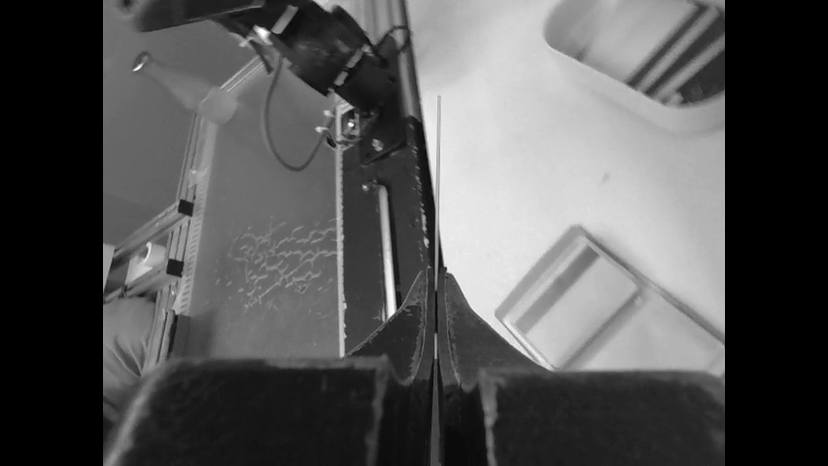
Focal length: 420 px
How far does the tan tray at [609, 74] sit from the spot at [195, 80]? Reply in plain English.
distance from the spot at [195, 80] to the tan tray at [609, 74] is roughly 0.750 m
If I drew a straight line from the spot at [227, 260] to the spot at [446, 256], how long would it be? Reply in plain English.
Measured point to point, the spot at [227, 260] and the spot at [446, 256] are 0.406 m apart.
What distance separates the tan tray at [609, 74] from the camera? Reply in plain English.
Relative to the camera, the tan tray at [609, 74] sits at a depth of 0.349 m.
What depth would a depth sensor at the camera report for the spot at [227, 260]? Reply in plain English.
Relative to the camera, the spot at [227, 260] sits at a depth of 0.666 m.
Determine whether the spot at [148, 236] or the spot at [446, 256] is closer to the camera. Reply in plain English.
Measured from the camera, the closer of the spot at [148, 236] and the spot at [446, 256] is the spot at [446, 256].
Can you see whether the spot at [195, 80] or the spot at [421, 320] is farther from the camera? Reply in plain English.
From the camera's viewpoint, the farther of the spot at [195, 80] and the spot at [421, 320] is the spot at [195, 80].
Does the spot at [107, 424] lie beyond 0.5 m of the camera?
yes
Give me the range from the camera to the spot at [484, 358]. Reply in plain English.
Along the camera's viewing axis, the spot at [484, 358] is 0.075 m out.
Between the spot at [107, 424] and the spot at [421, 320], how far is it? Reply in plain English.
The estimated distance from the spot at [107, 424] to the spot at [421, 320] is 1.046 m.
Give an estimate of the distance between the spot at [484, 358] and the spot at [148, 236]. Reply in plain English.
In the real scene, the spot at [484, 358] and the spot at [148, 236] are separated by 0.939 m, point to point.
